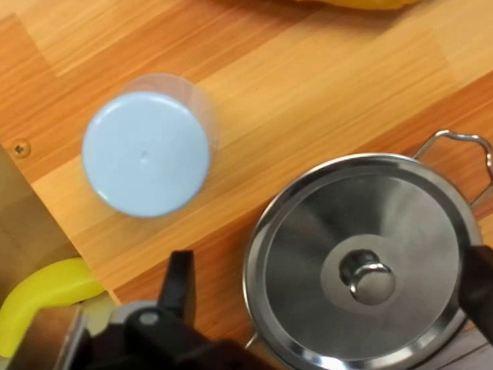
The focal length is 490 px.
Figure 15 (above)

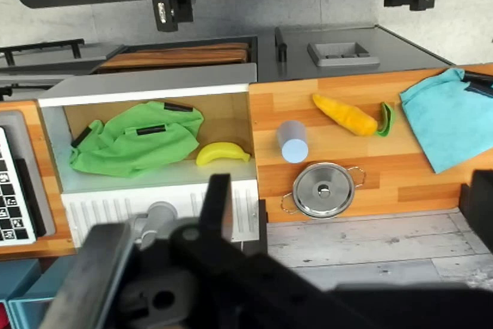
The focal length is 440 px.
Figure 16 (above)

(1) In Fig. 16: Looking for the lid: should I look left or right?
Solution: right
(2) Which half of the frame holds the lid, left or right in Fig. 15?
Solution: left
